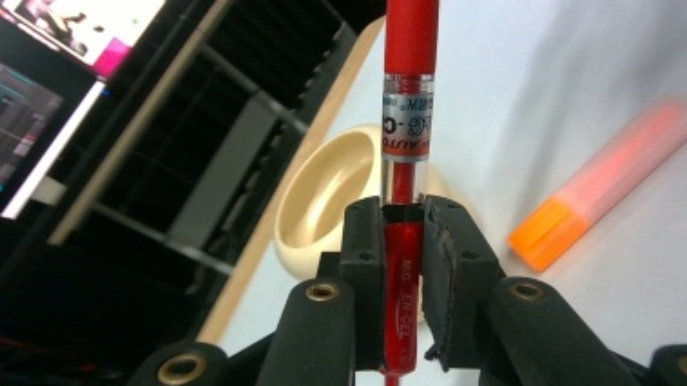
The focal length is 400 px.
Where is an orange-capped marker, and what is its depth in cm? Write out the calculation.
Location: (653, 136)
Edge pixels: (591, 159), (624, 195)
Span in the image = √((624 − 591)² + (195 − 159)²) = 49 px
Physical span ≈ 2.6 cm
Depth = focal length × physical span ÷ span in the image = 400 × 2.6 ÷ 49 = 21.2 cm
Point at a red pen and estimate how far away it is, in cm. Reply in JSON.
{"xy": [419, 33], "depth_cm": 8.0}
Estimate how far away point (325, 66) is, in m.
2.447
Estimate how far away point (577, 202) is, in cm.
20.9
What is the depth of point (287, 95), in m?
2.339
